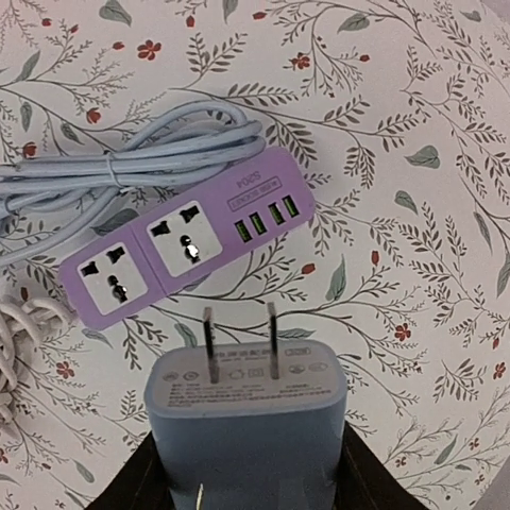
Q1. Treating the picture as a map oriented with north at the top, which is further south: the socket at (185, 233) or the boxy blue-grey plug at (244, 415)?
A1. The boxy blue-grey plug.

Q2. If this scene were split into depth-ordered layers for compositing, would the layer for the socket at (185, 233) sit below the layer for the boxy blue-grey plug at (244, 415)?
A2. Yes.

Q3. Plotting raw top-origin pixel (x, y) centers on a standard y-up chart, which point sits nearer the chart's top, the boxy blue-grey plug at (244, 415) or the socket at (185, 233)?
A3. The boxy blue-grey plug.

